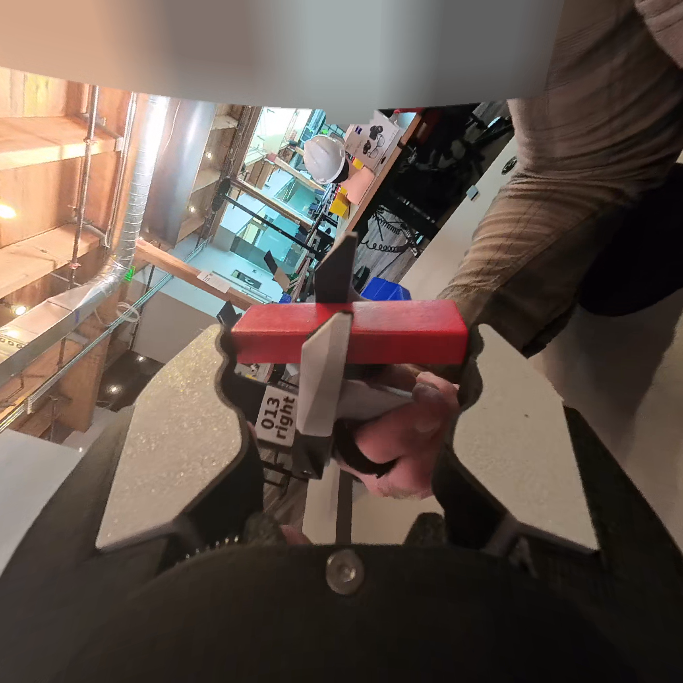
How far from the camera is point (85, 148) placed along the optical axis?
295.9 cm

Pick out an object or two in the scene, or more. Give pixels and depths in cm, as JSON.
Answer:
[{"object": "red block", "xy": [404, 334], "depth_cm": 11.8}]

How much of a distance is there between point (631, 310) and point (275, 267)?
378.2cm

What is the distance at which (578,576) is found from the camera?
50 millimetres

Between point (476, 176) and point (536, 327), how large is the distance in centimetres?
270.3

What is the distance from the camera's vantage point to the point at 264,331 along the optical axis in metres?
0.123

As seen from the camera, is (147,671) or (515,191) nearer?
(147,671)

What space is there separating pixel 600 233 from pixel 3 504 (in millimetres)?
5169

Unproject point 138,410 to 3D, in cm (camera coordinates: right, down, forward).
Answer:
(-5.2, 1.8, 8.3)

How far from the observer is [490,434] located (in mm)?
75

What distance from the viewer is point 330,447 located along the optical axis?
162 mm

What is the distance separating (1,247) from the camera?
330.8 cm

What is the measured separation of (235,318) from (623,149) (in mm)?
2827

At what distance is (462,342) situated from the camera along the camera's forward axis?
4.60 inches

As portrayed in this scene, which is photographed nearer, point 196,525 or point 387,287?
point 196,525

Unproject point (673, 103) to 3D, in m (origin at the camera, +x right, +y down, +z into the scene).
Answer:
(0.230, -0.164, 0.221)

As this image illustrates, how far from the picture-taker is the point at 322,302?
0.143 meters

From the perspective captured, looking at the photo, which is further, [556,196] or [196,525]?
[556,196]
